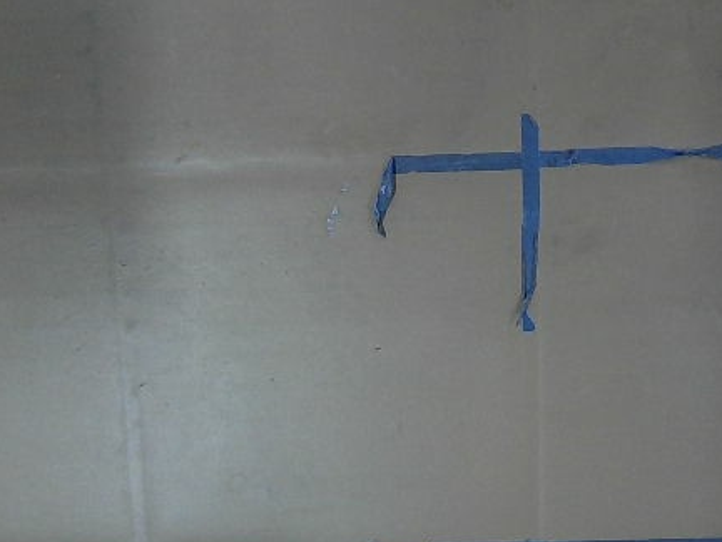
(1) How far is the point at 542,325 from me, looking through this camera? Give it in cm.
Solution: 46.5
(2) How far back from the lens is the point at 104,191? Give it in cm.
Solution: 48.4
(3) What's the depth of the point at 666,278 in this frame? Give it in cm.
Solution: 45.6
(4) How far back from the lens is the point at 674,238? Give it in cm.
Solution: 45.4
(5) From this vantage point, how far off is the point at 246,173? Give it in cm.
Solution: 47.5
